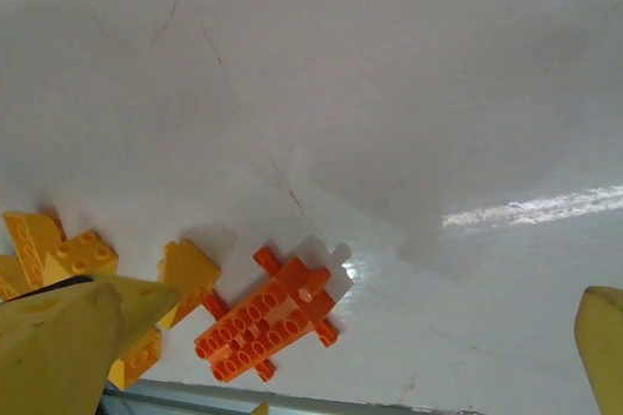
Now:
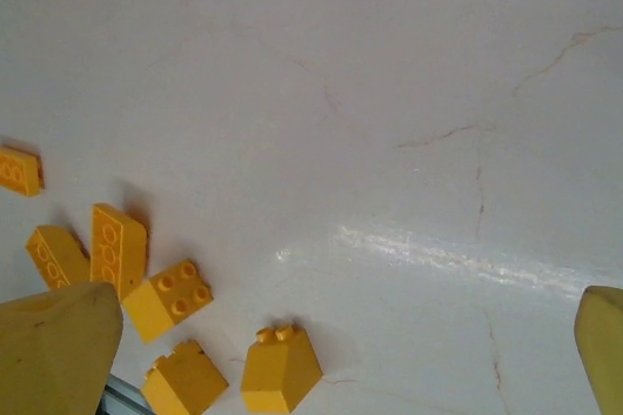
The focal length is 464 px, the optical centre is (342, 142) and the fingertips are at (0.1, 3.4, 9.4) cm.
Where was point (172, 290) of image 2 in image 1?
[70, 255]
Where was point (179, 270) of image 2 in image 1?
[78, 239]
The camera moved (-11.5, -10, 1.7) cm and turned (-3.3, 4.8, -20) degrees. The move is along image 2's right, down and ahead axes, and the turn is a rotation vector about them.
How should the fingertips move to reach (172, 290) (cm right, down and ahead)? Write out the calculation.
Same point in image 1: (70, 255)
Lens distortion: small
Corrected for the turn = (70, 255) rotated by (3.3, -4.8, 20) degrees = (-2, 122)
Parallax in x = -2 - 172 = -174 px
Pixels from centre = -2 - 342 = -344 px
Depth = (focal length * move right - pixels from centre * move ahead) / parallax = (464 * (-11.5) - (-344) * 1.7) / (-174) = (-5336 - (-584.8)) / (-174) = -4751.2 / (-174) = 27.3 cm
Right of the camera ≈ -10.1 cm
Down from the camera ≈ 8.9 cm
From the fingertips = (right, down, depth) - fingertips = (-10.1, 8.9, 27.3) - (0.1, 3.4, 9.4) = (-10.2, 5.5, 17.9) cm
Between the fingers? no
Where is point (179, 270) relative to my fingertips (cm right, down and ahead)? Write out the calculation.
Same point in image 1: (78, 239)
Lens distortion: small
Corrected for the turn = (78, 239) rotated by (3.3, -4.8, 20) degrees = (12, 109)
Parallax in x = 12 - 179 = -167 px
Pixels from centre = 12 - 342 = -330 px
Depth = (focal length * move right - pixels from centre * move ahead) / parallax = (464 * (-11.5) - (-330) * 1.7) / (-167) = (-5336 - (-561)) / (-167) = -4775 / (-167) = 28.6 cm
Right of the camera = (x - centre x) * depth / focal length = (179 - 342) * 28.6 / 464 = -10.0 cm
Down from the camera = (y - centre y) * depth / focal length = (270 - 142) * 28.6 / 464 = 7.9 cm
From the fingertips = (right, down, depth) - fingertips = (-10.0, 7.9, 28.6) - (0.1, 3.4, 9.4) = (-10.1, 4.5, 19.2) cm
Between the fingers? no
